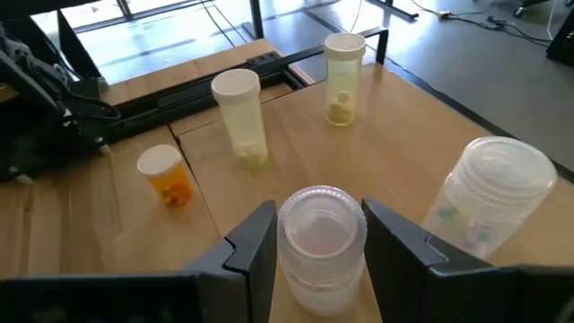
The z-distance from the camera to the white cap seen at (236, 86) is 0.159 metres.
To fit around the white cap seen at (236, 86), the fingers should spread 0.026 metres.
